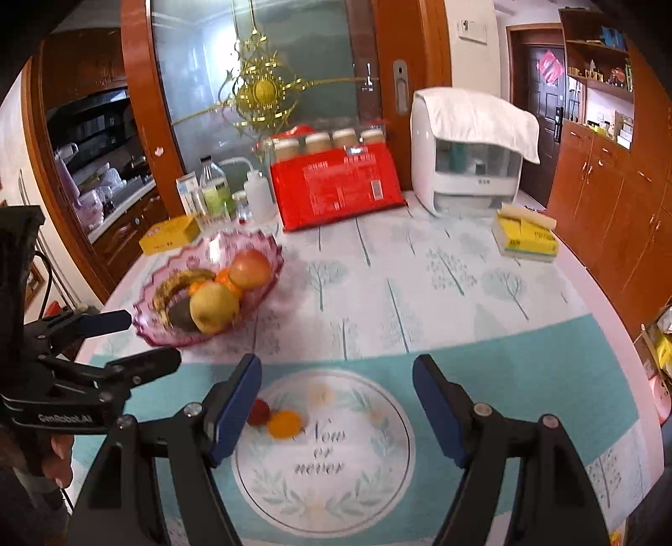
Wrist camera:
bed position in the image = not found
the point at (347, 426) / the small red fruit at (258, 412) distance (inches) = 3.9
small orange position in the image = (285, 423)
